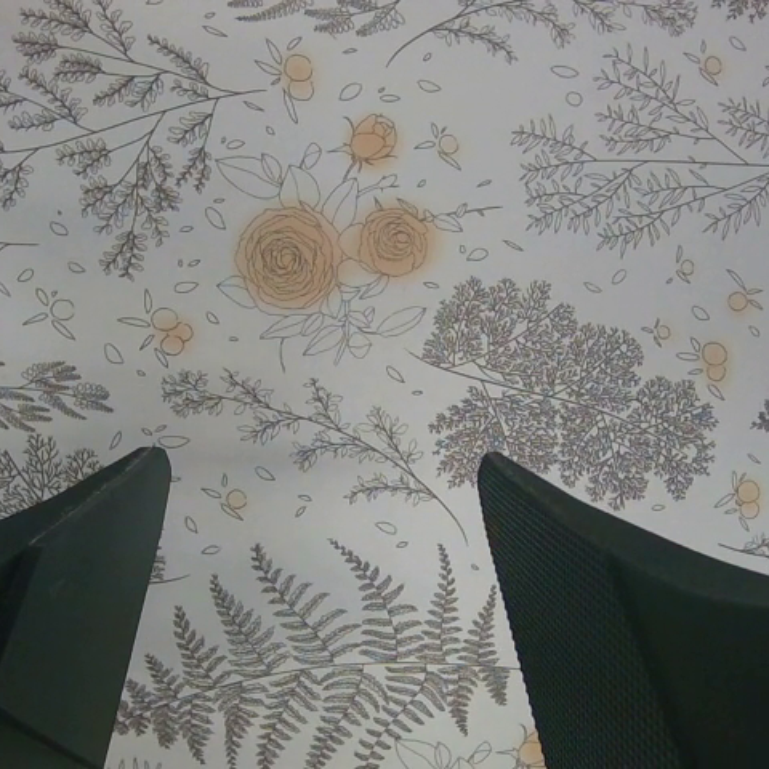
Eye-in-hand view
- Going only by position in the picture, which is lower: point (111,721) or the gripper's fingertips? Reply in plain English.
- In the picture, point (111,721) appears lower than the gripper's fingertips.
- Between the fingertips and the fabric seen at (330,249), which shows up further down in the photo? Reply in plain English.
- In the photo, the fingertips appear further down.
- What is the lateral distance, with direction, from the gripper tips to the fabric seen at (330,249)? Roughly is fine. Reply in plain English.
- It comes to 3 millimetres to the right.
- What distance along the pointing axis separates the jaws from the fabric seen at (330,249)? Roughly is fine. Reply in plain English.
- I'd say 112 millimetres.
